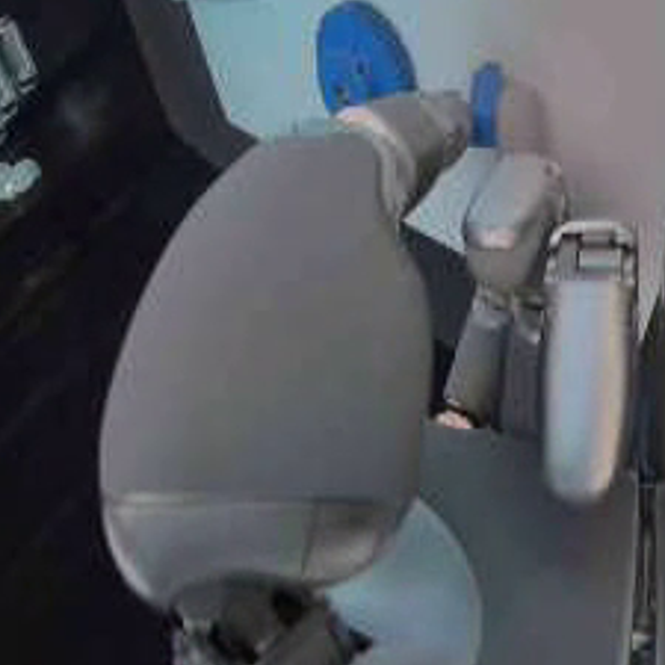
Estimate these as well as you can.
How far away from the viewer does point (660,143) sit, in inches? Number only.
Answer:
3.4
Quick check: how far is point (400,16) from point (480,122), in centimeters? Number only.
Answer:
5.5
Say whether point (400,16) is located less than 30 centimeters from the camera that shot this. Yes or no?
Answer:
yes
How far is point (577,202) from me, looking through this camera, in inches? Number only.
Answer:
5.0
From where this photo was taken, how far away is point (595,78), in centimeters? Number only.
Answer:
9.1
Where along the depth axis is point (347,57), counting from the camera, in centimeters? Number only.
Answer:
15.3
